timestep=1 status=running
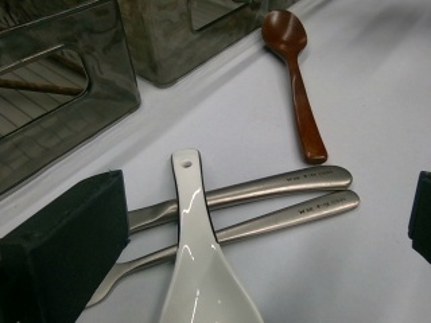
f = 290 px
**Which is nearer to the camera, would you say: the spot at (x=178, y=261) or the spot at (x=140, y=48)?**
the spot at (x=178, y=261)

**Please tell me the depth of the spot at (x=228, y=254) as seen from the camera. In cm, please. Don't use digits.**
fifteen centimetres

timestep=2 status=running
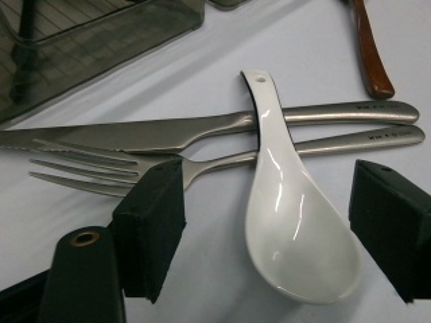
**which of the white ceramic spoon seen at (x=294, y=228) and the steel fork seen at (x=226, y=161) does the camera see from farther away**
the steel fork

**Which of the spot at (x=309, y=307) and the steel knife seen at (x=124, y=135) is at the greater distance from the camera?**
the steel knife seen at (x=124, y=135)

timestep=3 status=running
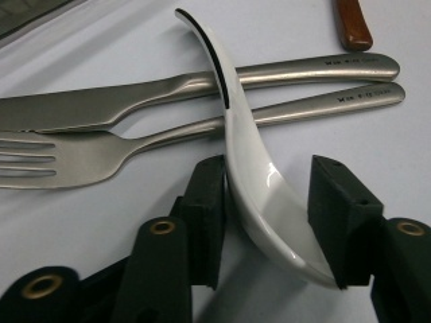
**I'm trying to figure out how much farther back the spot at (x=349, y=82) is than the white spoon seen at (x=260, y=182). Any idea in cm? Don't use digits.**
four centimetres

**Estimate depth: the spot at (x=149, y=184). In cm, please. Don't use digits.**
twelve centimetres

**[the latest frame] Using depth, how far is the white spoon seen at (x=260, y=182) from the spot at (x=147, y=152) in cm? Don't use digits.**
five centimetres

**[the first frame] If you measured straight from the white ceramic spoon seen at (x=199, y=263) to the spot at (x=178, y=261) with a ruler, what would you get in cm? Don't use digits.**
one centimetre

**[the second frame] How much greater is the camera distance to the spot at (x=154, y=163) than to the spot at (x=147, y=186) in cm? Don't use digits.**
six centimetres

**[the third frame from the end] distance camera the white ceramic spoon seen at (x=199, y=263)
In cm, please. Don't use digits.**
thirteen centimetres

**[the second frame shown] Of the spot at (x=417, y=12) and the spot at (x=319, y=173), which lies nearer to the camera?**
the spot at (x=319, y=173)

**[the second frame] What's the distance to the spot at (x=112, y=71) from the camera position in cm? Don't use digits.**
eighteen centimetres

